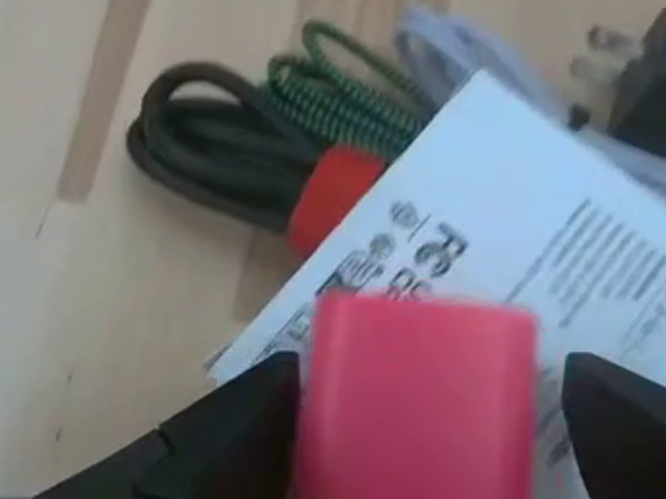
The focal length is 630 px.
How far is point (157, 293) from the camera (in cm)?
15.7
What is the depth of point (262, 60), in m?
0.185
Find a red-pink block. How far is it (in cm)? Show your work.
Position in the image: (411, 428)
Endpoints: (297, 442), (532, 458)
Size in the image = sqrt((532 - 297)**2 + (458 - 442)**2) = 236 px
True size ~ 3.3 cm
Distance = focal length * true size / size in the image = 630 * 3.3 / 236 = 8.8 cm
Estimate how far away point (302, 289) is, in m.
0.118
